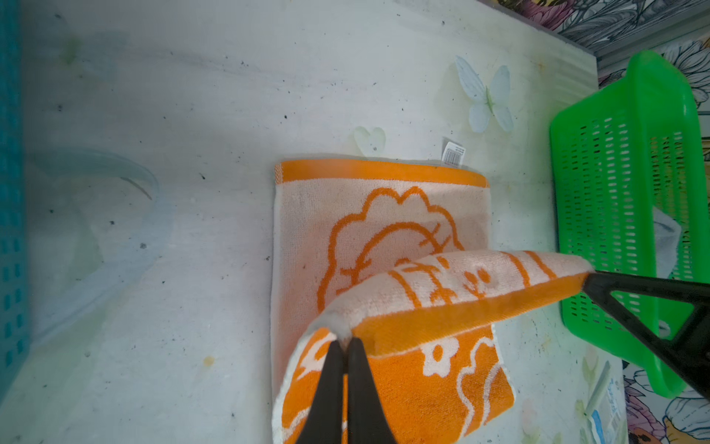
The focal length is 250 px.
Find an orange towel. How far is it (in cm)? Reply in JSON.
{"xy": [440, 284], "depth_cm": 14.9}
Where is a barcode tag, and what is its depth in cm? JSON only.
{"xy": [452, 158], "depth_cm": 27.2}
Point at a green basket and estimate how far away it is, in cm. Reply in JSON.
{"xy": [625, 139], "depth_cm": 28.0}
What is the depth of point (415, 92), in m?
0.251
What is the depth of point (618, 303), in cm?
18.9
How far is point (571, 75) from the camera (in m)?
0.408
